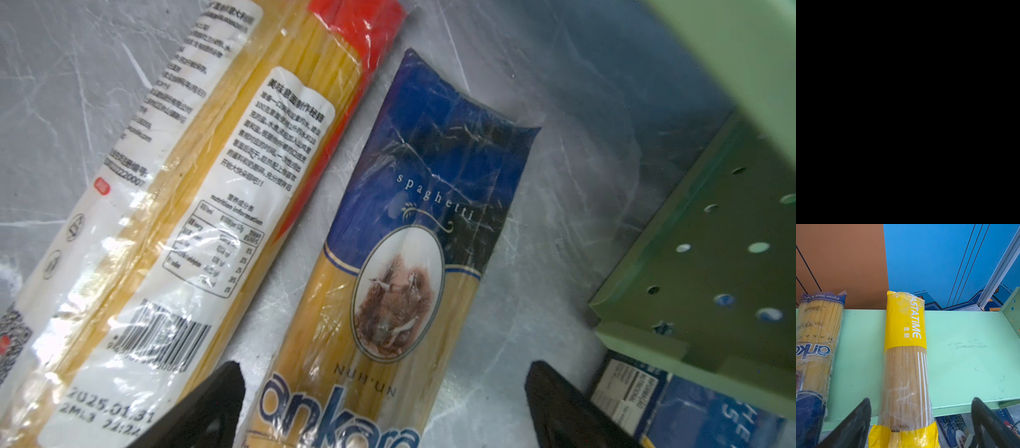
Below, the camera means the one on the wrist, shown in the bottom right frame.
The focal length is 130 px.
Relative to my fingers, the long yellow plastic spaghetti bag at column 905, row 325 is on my left.
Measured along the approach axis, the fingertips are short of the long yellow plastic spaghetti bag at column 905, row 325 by 0.147 m.
